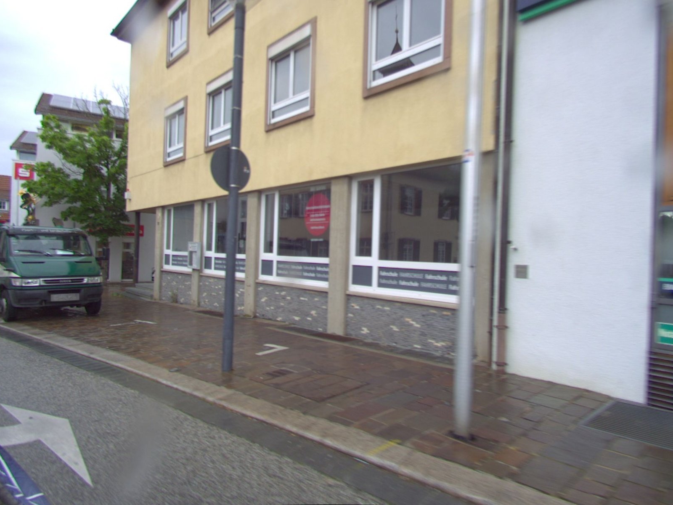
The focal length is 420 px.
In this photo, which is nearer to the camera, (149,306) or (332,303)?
(332,303)

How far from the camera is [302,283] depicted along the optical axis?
8821 millimetres

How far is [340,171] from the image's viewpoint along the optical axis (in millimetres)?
7795

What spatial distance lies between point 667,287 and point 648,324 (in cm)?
38

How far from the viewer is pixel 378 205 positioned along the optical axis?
24.1 ft

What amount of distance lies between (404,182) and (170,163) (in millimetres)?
8345

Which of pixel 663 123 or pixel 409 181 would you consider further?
pixel 409 181

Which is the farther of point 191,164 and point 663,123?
point 191,164

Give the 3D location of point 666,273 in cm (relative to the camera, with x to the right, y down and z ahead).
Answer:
(317, 20, 404)

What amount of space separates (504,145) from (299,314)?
5.19 metres

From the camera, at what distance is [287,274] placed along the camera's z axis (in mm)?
9176

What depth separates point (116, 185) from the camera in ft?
76.7

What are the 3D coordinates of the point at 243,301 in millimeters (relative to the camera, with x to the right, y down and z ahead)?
(-2290, 1192, 10377)

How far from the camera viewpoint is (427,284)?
6.57 metres

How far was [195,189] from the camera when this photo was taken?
12300mm

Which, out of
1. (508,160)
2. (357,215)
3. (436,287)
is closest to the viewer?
(508,160)

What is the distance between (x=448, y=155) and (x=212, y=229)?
7.76m

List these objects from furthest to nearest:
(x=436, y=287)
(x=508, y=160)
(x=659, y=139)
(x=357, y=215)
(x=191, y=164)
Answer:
(x=191, y=164) > (x=357, y=215) > (x=436, y=287) > (x=508, y=160) > (x=659, y=139)

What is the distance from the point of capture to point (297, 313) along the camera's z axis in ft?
28.9

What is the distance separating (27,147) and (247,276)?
1270 inches

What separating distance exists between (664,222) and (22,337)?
9.94 m

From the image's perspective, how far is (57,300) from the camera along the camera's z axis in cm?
950

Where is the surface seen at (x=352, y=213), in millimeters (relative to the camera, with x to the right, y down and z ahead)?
(299, -711, 7812)
